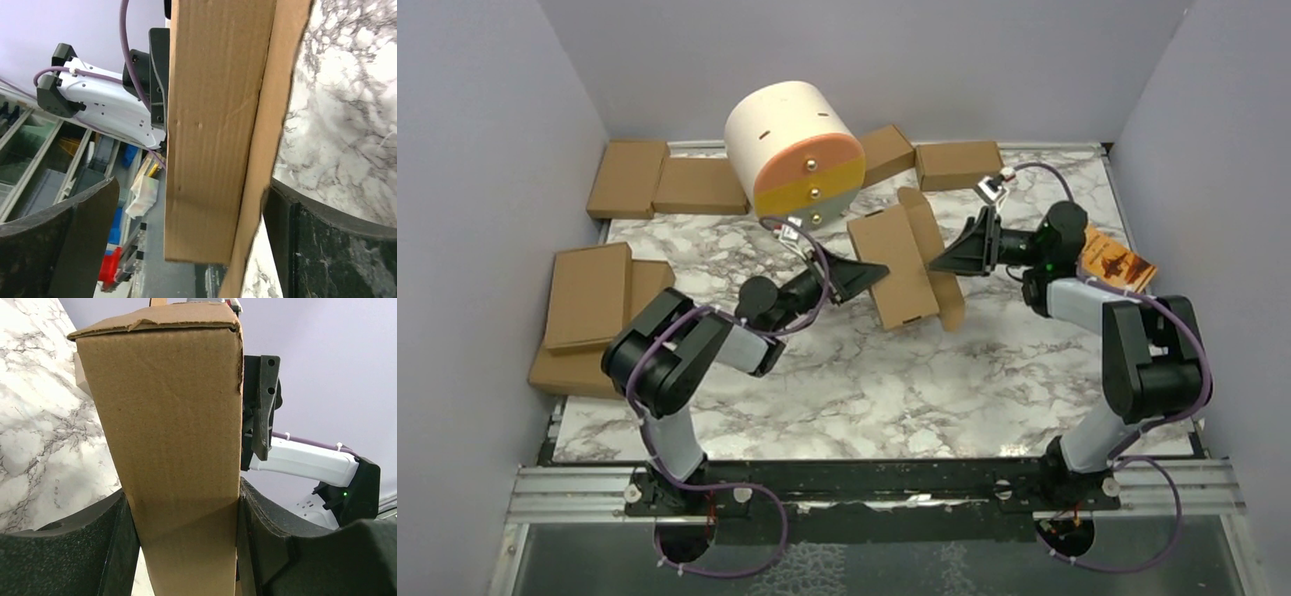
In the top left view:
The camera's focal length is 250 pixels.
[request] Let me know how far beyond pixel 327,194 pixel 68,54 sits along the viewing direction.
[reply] roughly 4.4 in
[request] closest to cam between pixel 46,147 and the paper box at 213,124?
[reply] the paper box at 213,124
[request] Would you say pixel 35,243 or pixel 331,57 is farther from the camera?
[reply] pixel 331,57
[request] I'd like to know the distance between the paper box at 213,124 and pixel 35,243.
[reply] roughly 3.7 in
